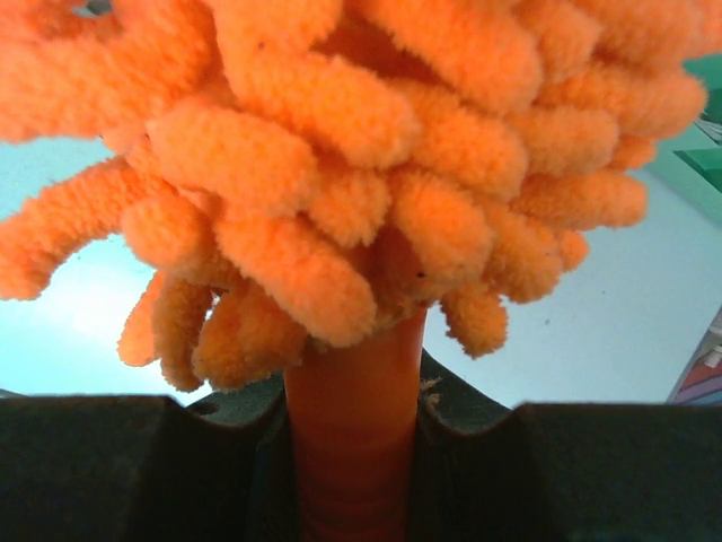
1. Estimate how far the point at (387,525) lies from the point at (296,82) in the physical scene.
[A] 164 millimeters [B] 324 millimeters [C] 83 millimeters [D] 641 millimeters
[C] 83 millimeters
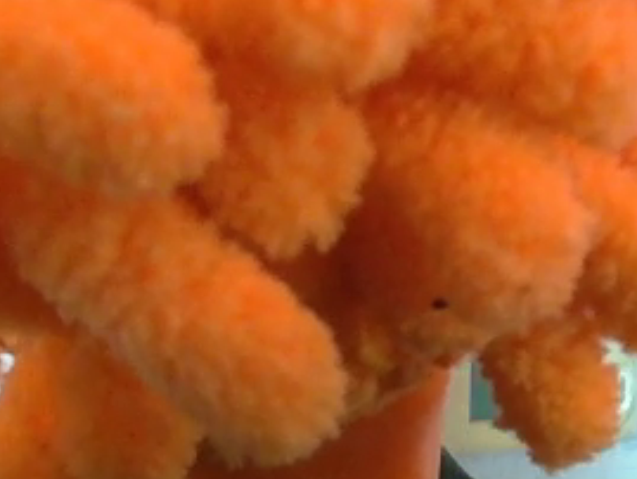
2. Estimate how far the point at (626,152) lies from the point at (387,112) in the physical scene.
17 millimeters.
